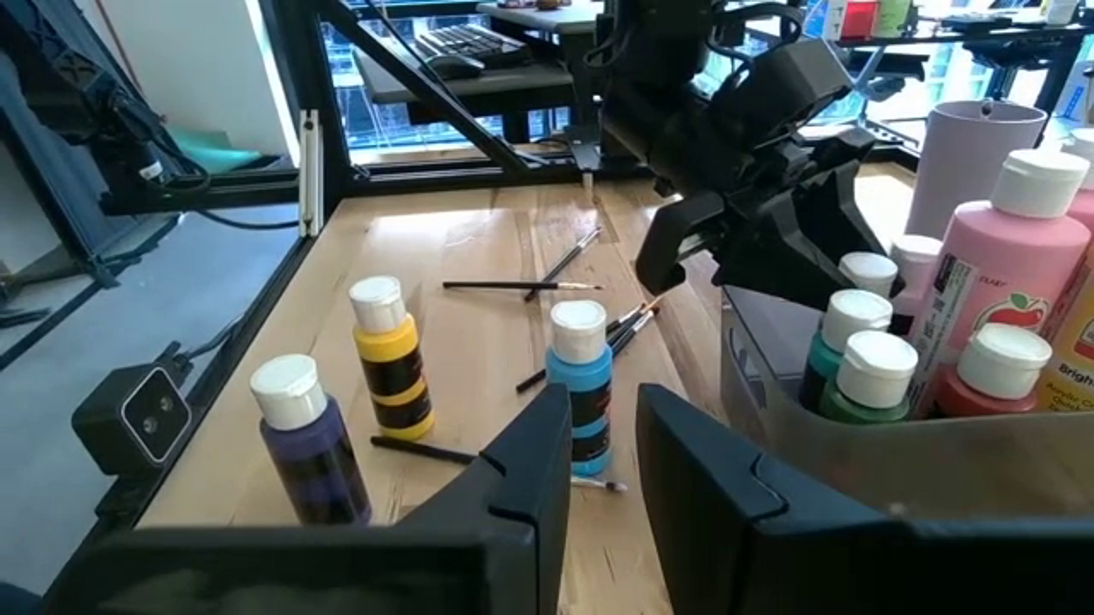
**Does the width of the yellow bottle near [385, 332] exceed 60 millimeters?**
no

**Work out how far the white-capped blue bottle near [578, 352] is from the camera's viewpoint. Answer in a sentence.**
The depth of the white-capped blue bottle near [578, 352] is 265 millimeters.

**If you stretched a string from the yellow bottle near [385, 332] straight to the white-capped blue bottle near [578, 352], how long would it be? Answer in a sentence.**
distance from the yellow bottle near [385, 332] to the white-capped blue bottle near [578, 352] is roughly 107 millimeters

